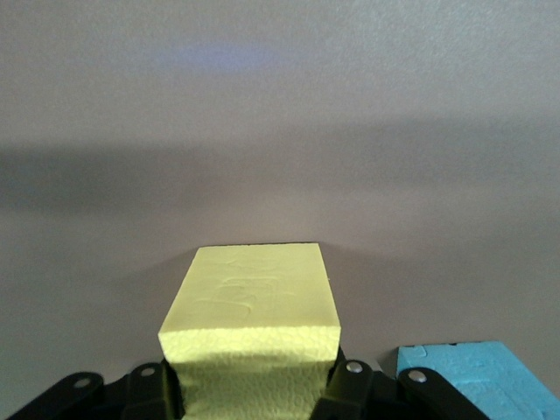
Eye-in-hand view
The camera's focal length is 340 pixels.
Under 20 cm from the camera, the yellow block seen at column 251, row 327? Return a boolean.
True
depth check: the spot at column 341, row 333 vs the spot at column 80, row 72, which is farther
The spot at column 341, row 333.
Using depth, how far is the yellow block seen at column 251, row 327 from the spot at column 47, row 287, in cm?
13.3 cm.
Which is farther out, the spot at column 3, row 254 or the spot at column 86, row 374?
The spot at column 3, row 254.
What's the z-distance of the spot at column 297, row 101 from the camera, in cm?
15.0 cm.
